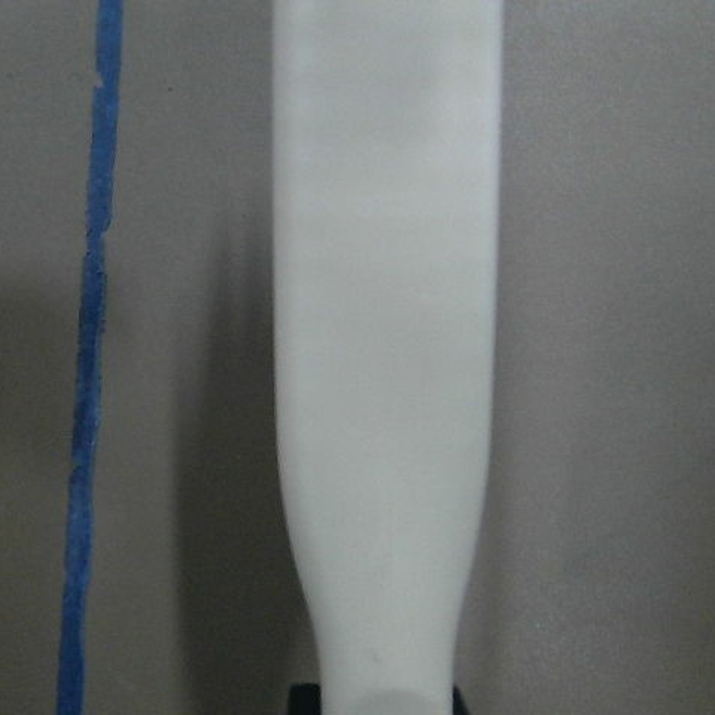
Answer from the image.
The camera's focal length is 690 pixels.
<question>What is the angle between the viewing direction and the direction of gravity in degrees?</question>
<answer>3</answer>
